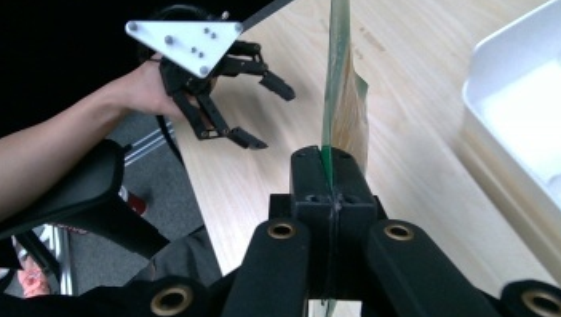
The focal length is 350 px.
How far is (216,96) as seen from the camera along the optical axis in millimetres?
485

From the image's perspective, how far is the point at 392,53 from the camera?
0.413 metres

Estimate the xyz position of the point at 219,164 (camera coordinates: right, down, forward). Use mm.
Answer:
(-76, 7, 438)

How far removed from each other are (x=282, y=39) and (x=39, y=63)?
1.986 feet

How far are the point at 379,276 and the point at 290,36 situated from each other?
0.460 metres

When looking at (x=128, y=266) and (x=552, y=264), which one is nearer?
(x=552, y=264)

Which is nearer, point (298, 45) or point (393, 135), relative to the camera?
point (393, 135)

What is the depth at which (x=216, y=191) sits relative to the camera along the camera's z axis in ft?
1.390

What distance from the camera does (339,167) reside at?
101 millimetres

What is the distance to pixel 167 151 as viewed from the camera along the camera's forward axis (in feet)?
4.476

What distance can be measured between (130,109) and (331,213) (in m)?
0.381

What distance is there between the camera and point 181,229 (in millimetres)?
1203

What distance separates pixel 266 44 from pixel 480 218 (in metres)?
0.346

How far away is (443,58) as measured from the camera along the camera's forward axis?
388mm

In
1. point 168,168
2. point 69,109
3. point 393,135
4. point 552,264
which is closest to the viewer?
point 552,264

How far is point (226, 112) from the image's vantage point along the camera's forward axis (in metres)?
0.467

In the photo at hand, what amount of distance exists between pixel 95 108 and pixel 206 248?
24.1cm

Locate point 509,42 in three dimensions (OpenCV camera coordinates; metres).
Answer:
(0.194, -0.099, 0.288)

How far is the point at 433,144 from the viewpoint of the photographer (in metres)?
0.354

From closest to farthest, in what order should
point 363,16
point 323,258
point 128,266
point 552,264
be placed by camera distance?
point 323,258, point 552,264, point 363,16, point 128,266

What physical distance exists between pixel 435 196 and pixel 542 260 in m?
0.096

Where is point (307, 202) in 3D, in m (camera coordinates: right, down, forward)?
(0.006, 0.010, 0.080)

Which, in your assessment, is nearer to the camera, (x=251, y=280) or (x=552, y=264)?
(x=251, y=280)
